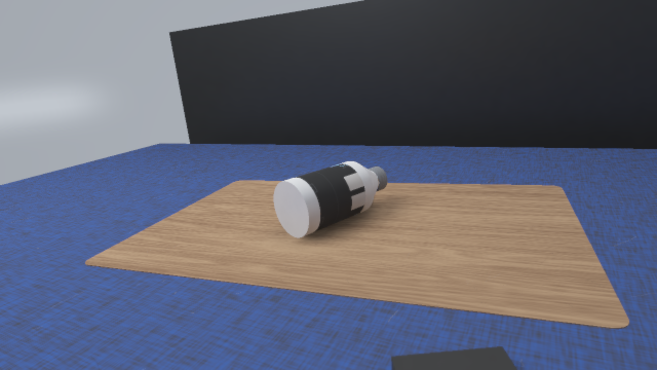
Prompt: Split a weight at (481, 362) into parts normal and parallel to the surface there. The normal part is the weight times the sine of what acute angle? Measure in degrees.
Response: Approx. 90 deg.

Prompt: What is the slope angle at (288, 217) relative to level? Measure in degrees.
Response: Approx. 90 deg.

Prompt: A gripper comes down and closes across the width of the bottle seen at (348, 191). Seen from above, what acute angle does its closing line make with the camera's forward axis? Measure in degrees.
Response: Approx. 41 deg.

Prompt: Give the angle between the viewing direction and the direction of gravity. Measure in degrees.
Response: Approx. 73 deg.

